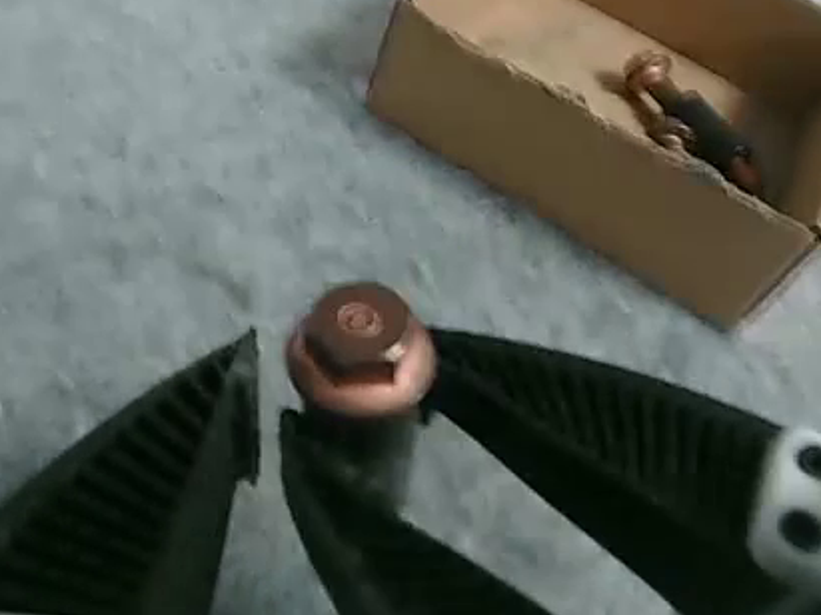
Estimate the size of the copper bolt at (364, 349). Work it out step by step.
Physical span: about 1.9 cm
Endpoints: (288, 349), (434, 349)
Span in pixels = 434 - 288 = 146 px
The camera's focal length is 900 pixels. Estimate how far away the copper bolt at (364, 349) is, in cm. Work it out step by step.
Distance = focal length * physical span / span in pixels = 900 * 1.9 / 146 = 11.7 cm
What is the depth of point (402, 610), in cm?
9.2
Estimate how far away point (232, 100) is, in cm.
32.6
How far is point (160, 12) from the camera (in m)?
0.35
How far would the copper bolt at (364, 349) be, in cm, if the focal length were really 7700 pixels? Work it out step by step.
Distance = focal length * physical span / span in pixels = 7700 * 1.9 / 146 = 100.2 cm
